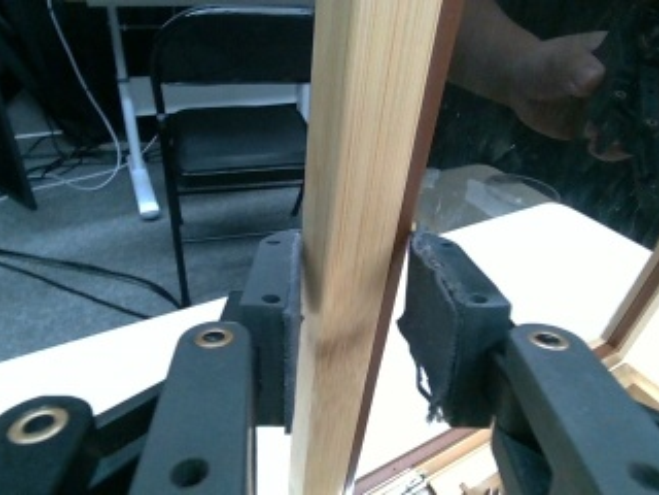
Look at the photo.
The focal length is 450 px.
(1) Which has more distance from the camera: the surface at (332,283) or the surface at (213,112)?
A: the surface at (332,283)
B: the surface at (213,112)
Solution: B
(2) the surface at (491,318) vs the surface at (3,153), which is further away
A: the surface at (491,318)
B: the surface at (3,153)
Solution: B
(3) From the viewpoint of this shot, is the surface at (128,58) under 1.2 meters away?
A: No
B: Yes
Solution: A
(4) Please tell me the depth of the surface at (132,73) as seen from the camera.
A: 3.90 meters
B: 2.52 meters
C: 1.62 meters
D: 6.03 meters
Solution: C
(5) How far from the camera would you say the surface at (365,143) is?
A: 0.05 meters
B: 0.08 meters
Solution: B
(6) Using depth, how far is the surface at (128,58) from the surface at (3,153)?
A: 1.39 meters
B: 0.56 meters
C: 0.88 meters
Solution: B
